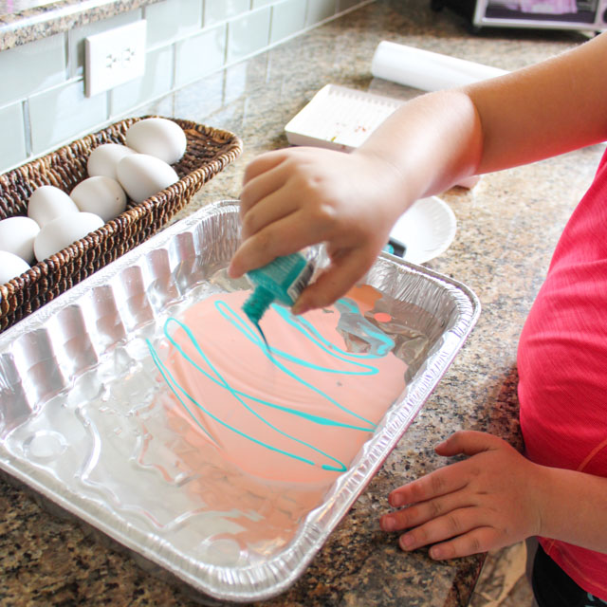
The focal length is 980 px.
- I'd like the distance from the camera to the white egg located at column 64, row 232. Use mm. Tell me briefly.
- Approximately 861 mm.
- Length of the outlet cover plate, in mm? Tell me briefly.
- Roughly 108 mm at its longest.
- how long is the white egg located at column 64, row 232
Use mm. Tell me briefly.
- Roughly 63 mm at its longest.
